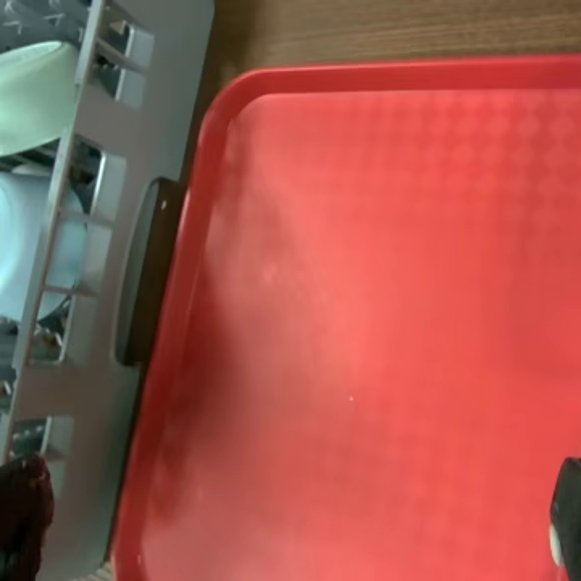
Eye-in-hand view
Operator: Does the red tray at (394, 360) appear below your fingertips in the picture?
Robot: no
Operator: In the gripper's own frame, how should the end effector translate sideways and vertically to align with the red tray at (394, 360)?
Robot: 5.5 centimetres to the right, 10.2 centimetres down
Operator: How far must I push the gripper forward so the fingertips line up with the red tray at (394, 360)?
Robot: about 20.2 centimetres
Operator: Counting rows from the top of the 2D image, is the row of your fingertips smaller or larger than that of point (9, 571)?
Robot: smaller
